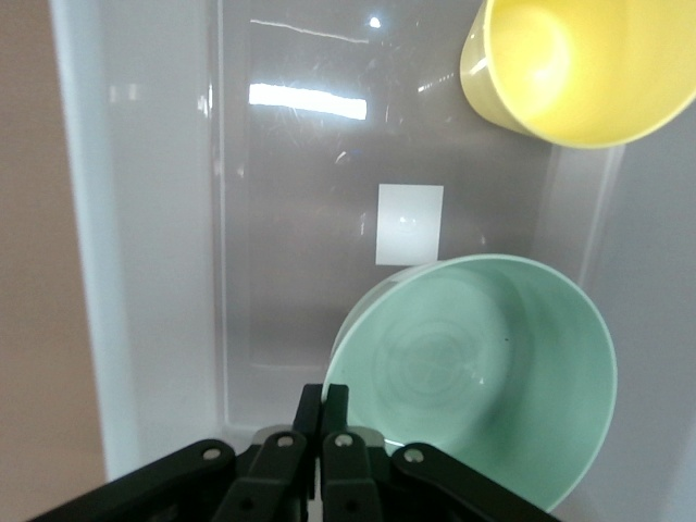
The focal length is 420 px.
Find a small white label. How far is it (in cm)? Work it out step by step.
Location: (410, 225)
Opposite edges: (376, 224), (440, 226)
Size in pixels = √((440 − 376)² + (226 − 224)²) = 64 px
Physical size ≈ 3.6 cm
Distance = focal length × physical size / size in pixels = 420 × 3.6 / 64 = 23.6 cm
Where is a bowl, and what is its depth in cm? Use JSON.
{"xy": [479, 371], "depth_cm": 21.8}
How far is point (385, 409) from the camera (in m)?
0.215
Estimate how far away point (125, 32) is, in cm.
20.9
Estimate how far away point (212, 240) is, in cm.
23.9
